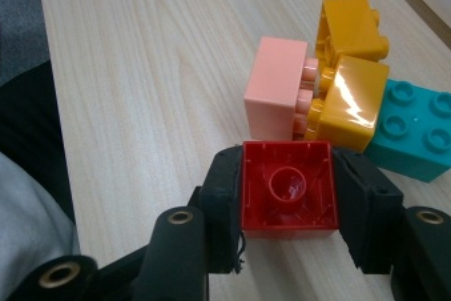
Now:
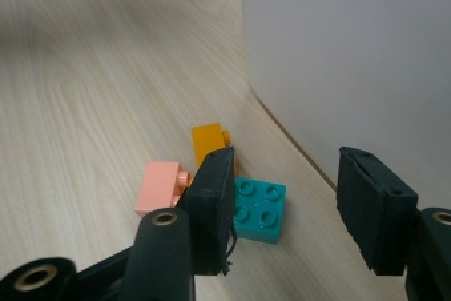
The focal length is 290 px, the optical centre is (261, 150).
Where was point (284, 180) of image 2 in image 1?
hidden
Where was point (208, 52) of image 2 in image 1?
out of view
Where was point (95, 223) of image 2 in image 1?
[178, 120]
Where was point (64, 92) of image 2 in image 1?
out of view
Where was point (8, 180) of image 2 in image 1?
[79, 58]
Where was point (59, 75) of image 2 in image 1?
out of view
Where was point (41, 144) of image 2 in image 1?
[116, 22]
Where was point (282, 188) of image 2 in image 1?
out of view
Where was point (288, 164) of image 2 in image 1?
[444, 77]
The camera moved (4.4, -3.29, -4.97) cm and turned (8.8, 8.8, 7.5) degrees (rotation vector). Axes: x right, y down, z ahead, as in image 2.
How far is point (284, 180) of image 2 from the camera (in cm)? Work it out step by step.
In image 1: hidden, so can't triangulate
Depth ≈ 20.0 cm
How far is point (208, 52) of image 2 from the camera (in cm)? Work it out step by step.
In image 1: out of view, so can't triangulate
Depth ≈ 27.4 cm
